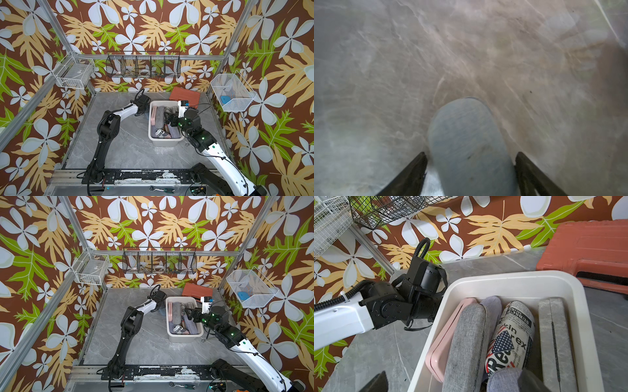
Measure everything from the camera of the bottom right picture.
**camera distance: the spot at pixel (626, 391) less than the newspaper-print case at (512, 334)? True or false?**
False.

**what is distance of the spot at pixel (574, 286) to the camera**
~24.0 centimeters.

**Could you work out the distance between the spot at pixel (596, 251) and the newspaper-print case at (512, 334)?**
~31.2 centimeters.

